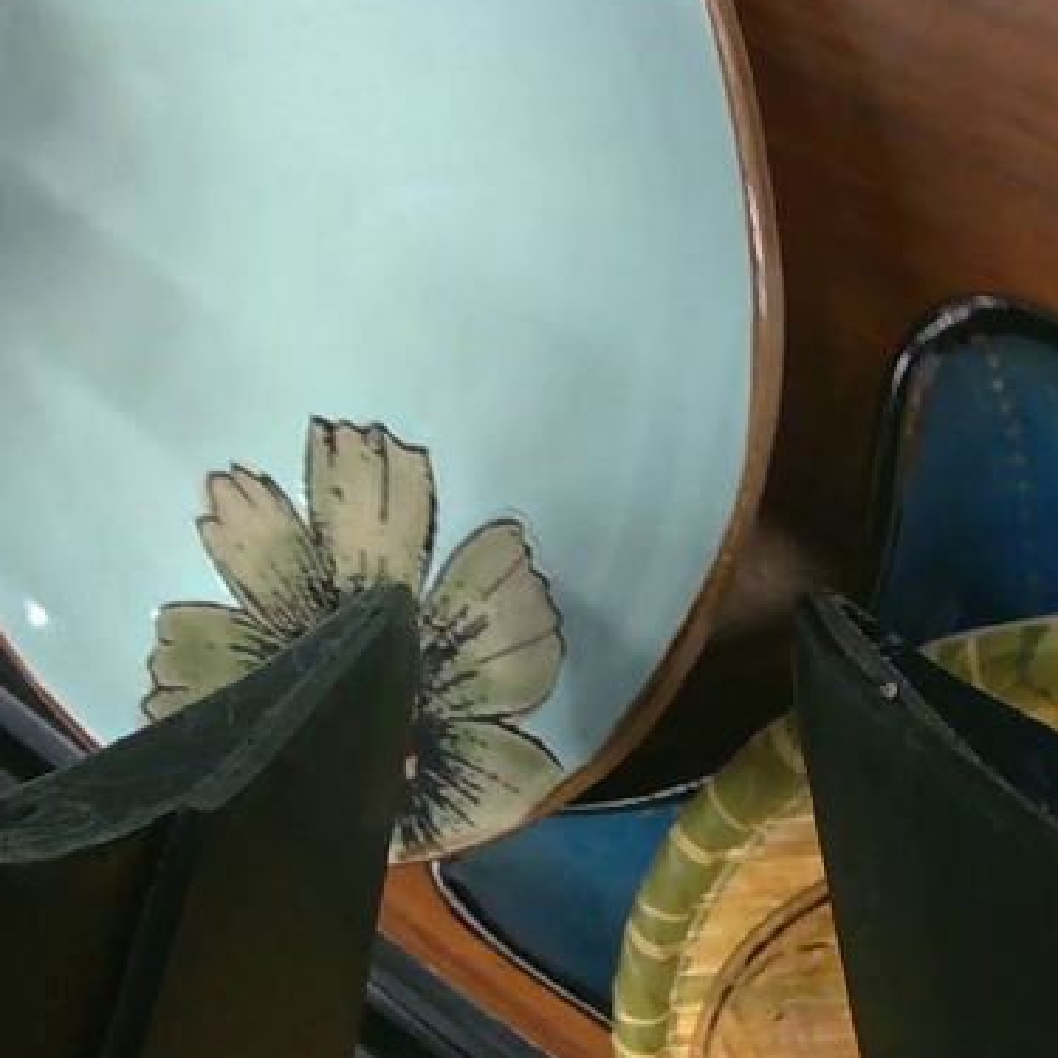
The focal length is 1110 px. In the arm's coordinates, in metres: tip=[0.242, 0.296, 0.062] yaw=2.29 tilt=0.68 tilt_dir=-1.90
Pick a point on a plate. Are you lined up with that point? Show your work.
Plate: pixel (289, 134)
Spot straight below the gripper: (602, 604)
Error right in the picture ≈ -0.065 m
Error up in the picture ≈ 0.061 m
Picture right, in the arm's axes = (cos(yaw), sin(yaw)) = (cos(2.29), sin(2.29)) = (-0.659, 0.752)
Picture up, in the arm's axes = (-sin(yaw), cos(yaw)) = (-0.752, -0.659)
Move = error right × picture right + error up × picture up = -0.065 × (-0.659, 0.752) + 0.061 × (-0.752, -0.659) = (-0.003, -0.089) m
Goal = tip + move = (0.242, 0.296) + (-0.003, -0.089) = (0.239, 0.207) m
Distance to move = √((-0.003)² + (-0.089)²) = 0.089 m
Lined up (within 0.02 m)? 0.089 ≥ 0.02, so no
